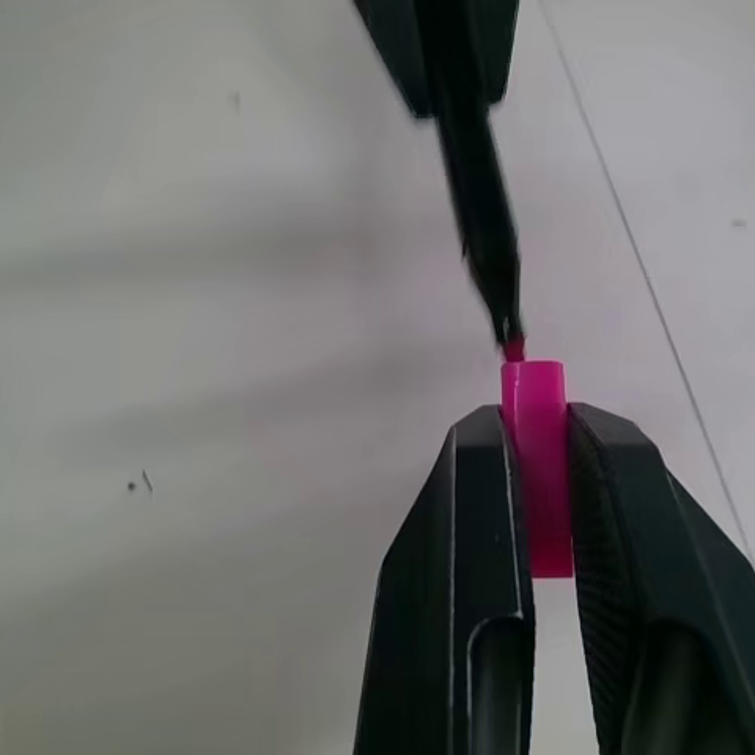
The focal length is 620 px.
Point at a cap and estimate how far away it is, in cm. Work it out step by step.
Pixel: (535, 401)
Edges: (532, 360), (539, 577)
Size in pixels = √((539 − 532)² + (577 − 360)²) = 217 px
True size ≈ 3.3 cm
Depth = focal length × true size ÷ size in pixels = 620 × 3.3 ÷ 217 = 9.4 cm
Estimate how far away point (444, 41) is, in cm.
11.4
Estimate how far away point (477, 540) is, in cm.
6.5
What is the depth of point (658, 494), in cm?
7.0
